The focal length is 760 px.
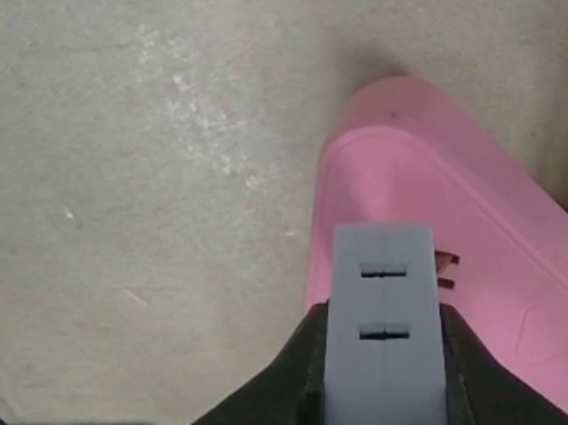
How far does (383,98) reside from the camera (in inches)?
6.43

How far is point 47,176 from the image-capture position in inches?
8.22

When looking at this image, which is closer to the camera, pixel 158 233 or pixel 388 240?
pixel 388 240

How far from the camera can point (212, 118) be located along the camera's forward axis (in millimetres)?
197

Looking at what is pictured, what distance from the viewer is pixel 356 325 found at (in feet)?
0.358

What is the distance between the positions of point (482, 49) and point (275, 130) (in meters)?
0.057

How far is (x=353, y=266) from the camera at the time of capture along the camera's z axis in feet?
0.398

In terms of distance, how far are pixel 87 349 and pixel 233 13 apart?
0.375 ft

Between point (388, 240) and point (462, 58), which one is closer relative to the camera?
point (388, 240)

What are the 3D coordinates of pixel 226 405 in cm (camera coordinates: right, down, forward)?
(-0.6, 2.3, 9.1)

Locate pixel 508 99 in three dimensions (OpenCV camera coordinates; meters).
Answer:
(0.058, -0.029, 0.189)

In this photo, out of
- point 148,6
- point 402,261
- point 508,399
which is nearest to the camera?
point 508,399

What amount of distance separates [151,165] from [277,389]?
12.1 centimetres

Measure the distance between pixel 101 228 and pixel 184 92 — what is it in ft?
0.156

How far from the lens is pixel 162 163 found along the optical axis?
20.5 centimetres

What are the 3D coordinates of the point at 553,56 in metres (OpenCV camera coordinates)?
(0.068, -0.040, 0.182)

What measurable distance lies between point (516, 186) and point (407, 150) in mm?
27

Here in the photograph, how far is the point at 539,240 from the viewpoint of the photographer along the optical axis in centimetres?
14.8

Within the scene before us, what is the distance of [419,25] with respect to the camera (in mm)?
180

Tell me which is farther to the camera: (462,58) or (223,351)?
(223,351)

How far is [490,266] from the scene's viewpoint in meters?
0.151

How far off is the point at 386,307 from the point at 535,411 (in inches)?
1.30

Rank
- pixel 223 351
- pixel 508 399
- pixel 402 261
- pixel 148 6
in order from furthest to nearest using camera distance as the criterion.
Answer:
pixel 223 351, pixel 148 6, pixel 402 261, pixel 508 399
